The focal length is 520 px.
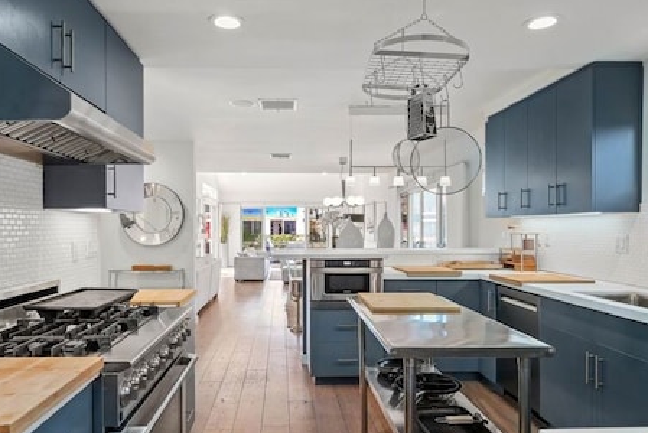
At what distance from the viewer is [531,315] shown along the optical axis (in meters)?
3.48

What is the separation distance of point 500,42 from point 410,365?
6.46 ft

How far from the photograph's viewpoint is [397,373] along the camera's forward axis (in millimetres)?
2783

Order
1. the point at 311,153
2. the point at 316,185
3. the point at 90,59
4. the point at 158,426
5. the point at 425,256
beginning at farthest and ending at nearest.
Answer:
the point at 316,185 → the point at 311,153 → the point at 425,256 → the point at 90,59 → the point at 158,426

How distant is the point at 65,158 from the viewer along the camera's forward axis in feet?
8.22

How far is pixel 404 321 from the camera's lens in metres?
2.30

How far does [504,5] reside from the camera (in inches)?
97.8

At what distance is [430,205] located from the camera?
8.75 metres

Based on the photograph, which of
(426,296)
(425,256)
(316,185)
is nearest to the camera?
(426,296)

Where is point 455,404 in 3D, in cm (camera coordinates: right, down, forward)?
(63, 91, 252)

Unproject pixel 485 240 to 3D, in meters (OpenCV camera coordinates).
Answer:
(1.78, 0.27, 5.85)

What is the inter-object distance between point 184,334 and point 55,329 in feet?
2.33

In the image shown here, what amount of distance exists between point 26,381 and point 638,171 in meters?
3.57

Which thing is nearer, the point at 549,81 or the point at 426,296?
the point at 426,296

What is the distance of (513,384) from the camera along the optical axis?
147 inches

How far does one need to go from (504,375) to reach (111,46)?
3.44 m

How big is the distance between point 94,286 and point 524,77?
3.58 m

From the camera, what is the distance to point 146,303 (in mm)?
2642

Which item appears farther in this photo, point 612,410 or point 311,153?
point 311,153

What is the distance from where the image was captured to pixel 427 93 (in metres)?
2.27

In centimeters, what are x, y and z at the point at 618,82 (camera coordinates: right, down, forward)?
(188, -85, 345)

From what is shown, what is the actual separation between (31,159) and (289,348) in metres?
3.59

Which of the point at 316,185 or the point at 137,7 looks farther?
the point at 316,185
